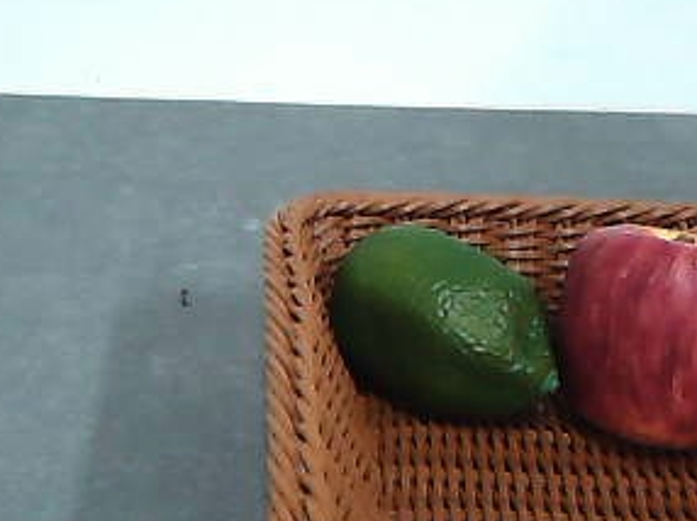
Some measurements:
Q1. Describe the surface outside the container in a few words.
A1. a flat grey surface

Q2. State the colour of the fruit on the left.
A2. The fruit on the left is dark green.

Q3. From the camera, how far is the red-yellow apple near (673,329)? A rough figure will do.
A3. 13 inches

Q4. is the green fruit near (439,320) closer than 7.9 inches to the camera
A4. no

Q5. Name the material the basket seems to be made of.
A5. woven wicker or rattan

